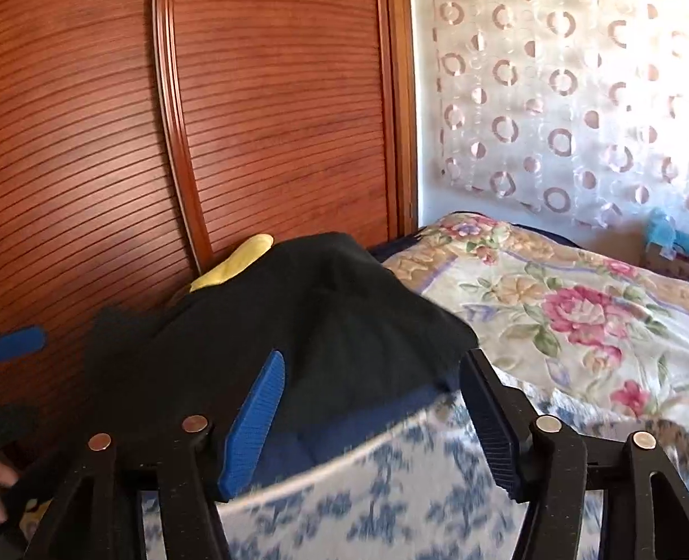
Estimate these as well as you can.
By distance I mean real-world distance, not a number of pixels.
Question: Find the distance between the spot at (529,142) and the spot at (193,52). Roughly is fine.
Answer: 1520 millimetres

Question: Find the distance between the spot at (550,264) and the spot at (523,100). Roughly is fine.
Answer: 945 millimetres

Question: Find the distance between the spot at (668,348) and the spot at (208,51). Roughly is fine.
Answer: 1235 millimetres

Question: Of the spot at (668,348) and the spot at (529,142), is the latter farther from the camera?
Answer: Yep

